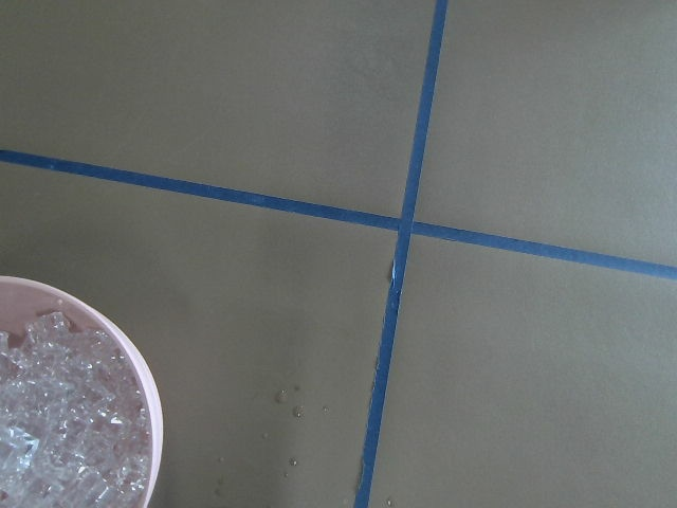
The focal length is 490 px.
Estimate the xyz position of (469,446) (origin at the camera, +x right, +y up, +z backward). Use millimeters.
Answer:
(99, -148, -374)

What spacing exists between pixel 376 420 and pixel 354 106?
25.4cm

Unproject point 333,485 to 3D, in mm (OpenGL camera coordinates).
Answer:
(-5, -175, -367)

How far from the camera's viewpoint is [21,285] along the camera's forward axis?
288 mm

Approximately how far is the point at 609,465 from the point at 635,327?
109 mm

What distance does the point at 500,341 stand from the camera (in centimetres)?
38.6

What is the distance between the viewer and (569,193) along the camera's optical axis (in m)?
0.41

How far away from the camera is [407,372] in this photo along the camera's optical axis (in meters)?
0.38

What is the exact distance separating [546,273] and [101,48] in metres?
0.41

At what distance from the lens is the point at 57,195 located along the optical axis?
1.289ft

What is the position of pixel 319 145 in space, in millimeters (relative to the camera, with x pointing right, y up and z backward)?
(-16, 88, -404)

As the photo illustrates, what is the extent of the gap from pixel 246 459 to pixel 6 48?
392mm

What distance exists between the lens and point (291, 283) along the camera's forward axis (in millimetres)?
388

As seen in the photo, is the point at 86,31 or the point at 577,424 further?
the point at 86,31

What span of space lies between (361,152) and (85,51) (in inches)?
9.77

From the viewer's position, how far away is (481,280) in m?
0.39

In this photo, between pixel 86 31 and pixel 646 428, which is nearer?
pixel 646 428

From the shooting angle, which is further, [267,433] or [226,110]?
[226,110]

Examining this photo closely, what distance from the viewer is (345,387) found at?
0.38 metres

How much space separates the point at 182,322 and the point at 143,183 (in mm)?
117

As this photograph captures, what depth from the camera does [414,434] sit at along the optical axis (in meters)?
0.37
